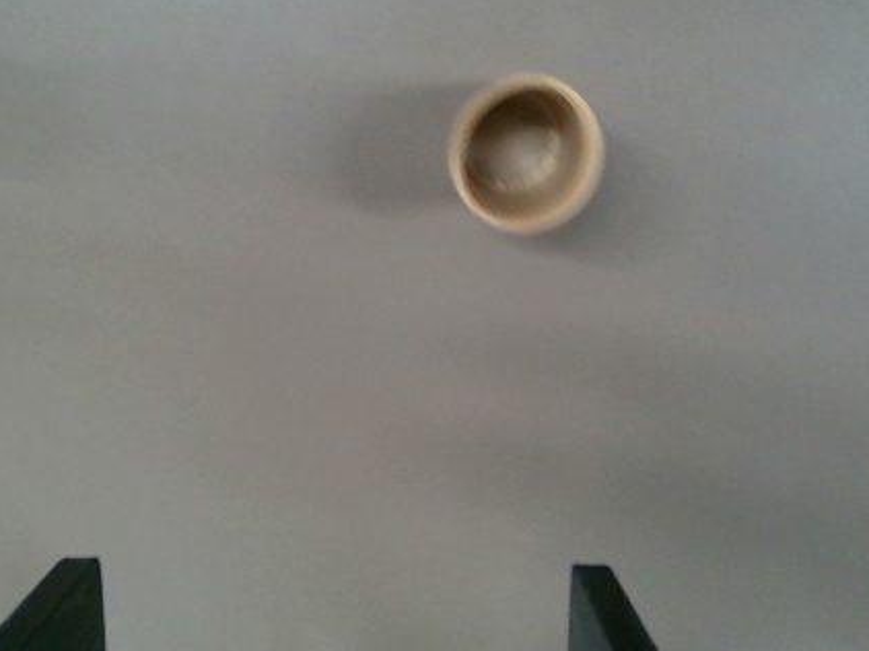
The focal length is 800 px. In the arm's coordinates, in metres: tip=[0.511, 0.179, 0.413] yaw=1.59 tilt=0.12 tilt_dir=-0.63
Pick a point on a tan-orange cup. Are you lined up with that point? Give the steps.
Tan-orange cup: at (526, 139)
Where the gripper would land: (417, 252)
Offset right in the image ≈ 0.075 m
Offset up in the image ≈ 0.081 m
Image right, in the arm's axes = (cos(yaw), sin(yaw)) = (cos(1.59), sin(1.59)) = (-0.019, 1.000)
Image up, in the arm's axes = (-sin(yaw), cos(yaw)) = (-1.000, -0.019)
Move = offset right * image right + offset up * image up = 0.075 * (-0.019, 1.000) + 0.081 * (-1.000, -0.019) = (-0.082, 0.073) m
Goal = tip + move = (0.511, 0.179) + (-0.082, 0.073) = (0.429, 0.252) m
Length of the move = sqrt((-0.082)^2 + 0.073^2) = 0.110 m
Lined up (within 0.02 m)? 0.110 >= 0.02, so no
